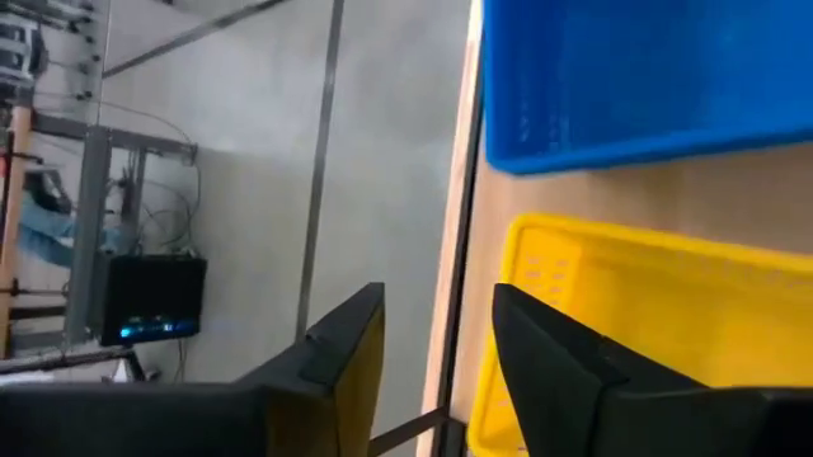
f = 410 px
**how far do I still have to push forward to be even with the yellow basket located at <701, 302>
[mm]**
70 mm

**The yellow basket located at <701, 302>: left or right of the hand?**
right

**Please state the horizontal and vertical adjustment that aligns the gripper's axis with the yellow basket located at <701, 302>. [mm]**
125 mm to the right, 40 mm down

